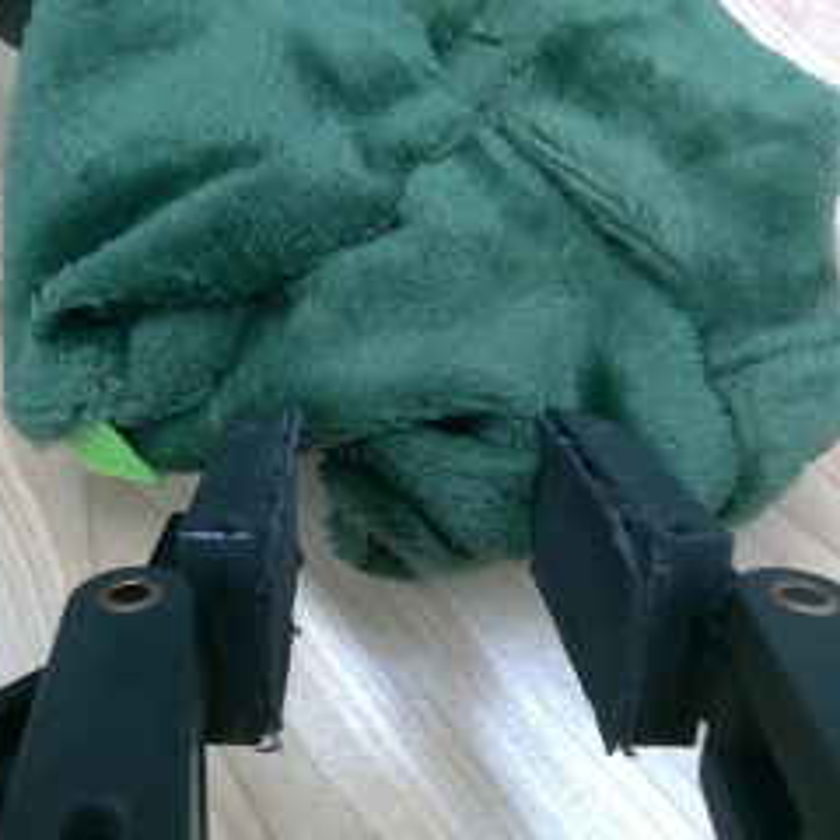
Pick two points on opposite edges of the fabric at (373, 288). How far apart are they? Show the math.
Physical span ≈ 12.1 cm
Edges: (5, 288), (838, 288)
Span in the image = 838 - 5 = 833 px
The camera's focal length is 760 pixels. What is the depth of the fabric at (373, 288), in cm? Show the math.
Distance from the camera = focal length × physical span / span in the image = 760 × 12.1 / 833 = 11.0 cm
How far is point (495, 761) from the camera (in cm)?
13.8
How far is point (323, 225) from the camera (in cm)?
10.3
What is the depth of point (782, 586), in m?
0.07
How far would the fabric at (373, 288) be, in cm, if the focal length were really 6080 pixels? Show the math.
Distance from the camera = focal length × physical span / span in the image = 6080 × 12.1 / 833 = 88.3 cm
